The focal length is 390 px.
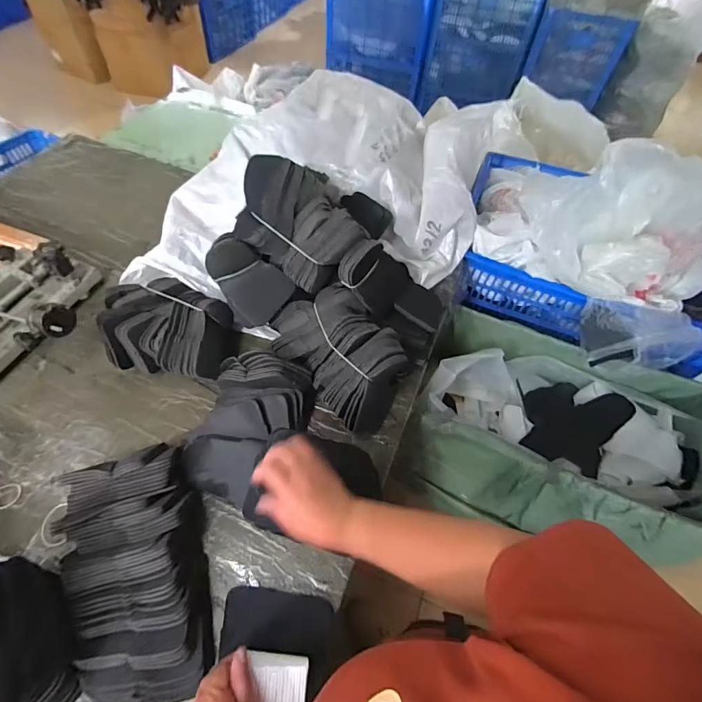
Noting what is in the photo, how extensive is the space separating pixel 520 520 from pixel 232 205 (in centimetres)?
99.0

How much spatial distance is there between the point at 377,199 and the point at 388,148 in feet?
0.47

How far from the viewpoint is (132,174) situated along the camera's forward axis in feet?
3.49

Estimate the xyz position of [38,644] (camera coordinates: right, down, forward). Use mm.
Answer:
(-372, 347, 477)

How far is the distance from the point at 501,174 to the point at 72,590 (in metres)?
1.23

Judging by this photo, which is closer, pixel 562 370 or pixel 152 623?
pixel 152 623

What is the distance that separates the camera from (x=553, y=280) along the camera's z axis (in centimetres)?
88.6

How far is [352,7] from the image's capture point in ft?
7.08

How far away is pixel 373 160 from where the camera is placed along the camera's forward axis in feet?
2.65

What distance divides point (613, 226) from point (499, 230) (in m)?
0.23

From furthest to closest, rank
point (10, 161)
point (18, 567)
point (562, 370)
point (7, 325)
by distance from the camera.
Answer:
point (10, 161)
point (562, 370)
point (7, 325)
point (18, 567)

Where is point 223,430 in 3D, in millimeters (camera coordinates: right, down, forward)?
(-208, 127, 637)

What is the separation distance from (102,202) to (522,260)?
1.10m

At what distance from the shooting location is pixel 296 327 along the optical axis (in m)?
0.69

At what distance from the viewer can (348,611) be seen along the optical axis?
3.808 ft

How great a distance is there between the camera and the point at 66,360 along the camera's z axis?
741 mm

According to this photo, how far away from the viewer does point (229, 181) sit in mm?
868

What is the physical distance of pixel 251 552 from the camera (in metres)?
0.61

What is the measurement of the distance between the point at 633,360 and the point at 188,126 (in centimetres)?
150.3

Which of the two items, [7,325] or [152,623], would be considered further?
[7,325]

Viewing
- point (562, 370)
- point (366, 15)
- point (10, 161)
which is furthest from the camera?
point (366, 15)

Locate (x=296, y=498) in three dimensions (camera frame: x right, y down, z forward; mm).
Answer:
(-62, 163, 447)

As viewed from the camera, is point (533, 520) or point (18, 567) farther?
point (533, 520)
